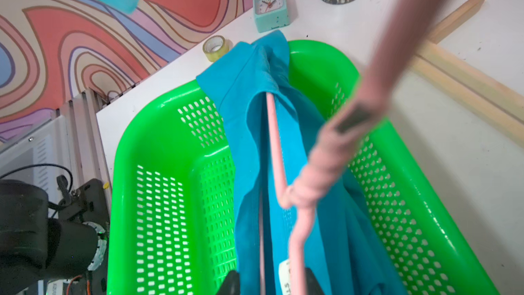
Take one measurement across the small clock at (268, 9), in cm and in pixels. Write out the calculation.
True span ≈ 5.9 cm
Edge pixels: (253, 14), (286, 5)
Span in pixels = √((286 - 253)² + (14 - 5)²) = 34 px
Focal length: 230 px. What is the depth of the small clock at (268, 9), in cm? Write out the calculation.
Distance from the camera = focal length × true span / span in pixels = 230 × 5.9 / 34 = 39.9 cm
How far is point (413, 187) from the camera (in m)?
0.171
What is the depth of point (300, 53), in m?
0.257
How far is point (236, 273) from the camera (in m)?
0.091
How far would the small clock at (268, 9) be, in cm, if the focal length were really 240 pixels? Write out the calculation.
Distance from the camera = focal length × true span / span in pixels = 240 × 5.9 / 34 = 41.6 cm
